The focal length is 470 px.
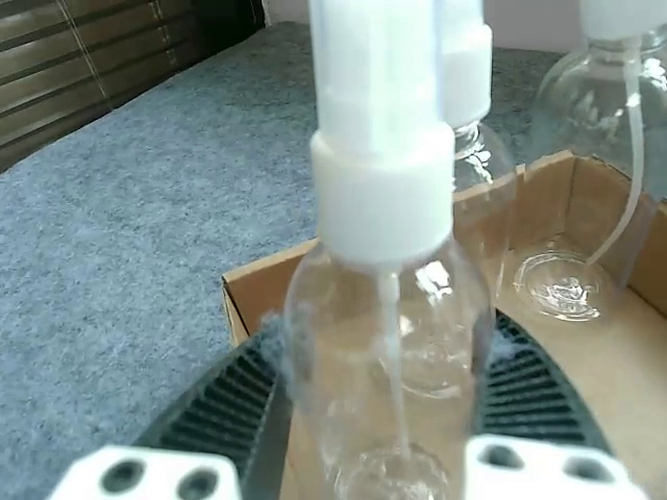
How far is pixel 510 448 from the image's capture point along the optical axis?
7.6 cm

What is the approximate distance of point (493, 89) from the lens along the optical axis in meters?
0.327

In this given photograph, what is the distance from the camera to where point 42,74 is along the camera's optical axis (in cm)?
38.8

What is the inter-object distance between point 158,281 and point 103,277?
3.3cm

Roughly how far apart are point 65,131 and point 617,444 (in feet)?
1.454

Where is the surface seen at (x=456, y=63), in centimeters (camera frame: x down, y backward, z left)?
(-3.8, -9.5, -2.5)

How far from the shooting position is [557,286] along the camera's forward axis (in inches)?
7.49

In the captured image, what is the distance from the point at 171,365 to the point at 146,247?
8.6 cm

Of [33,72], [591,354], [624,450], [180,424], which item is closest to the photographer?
[180,424]

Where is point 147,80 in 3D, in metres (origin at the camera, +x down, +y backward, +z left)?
(-0.163, -0.458, 0.179)

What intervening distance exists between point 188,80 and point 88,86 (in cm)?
8.7

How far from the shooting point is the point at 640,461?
14.3 cm

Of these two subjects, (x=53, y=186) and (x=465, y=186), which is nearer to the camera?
(x=465, y=186)

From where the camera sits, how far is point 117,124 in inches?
14.98

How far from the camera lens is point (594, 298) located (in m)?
0.184

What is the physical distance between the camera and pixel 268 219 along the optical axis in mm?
261

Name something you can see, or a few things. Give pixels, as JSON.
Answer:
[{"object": "clear bottle", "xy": [386, 301]}]

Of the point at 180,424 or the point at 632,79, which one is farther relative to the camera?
the point at 632,79
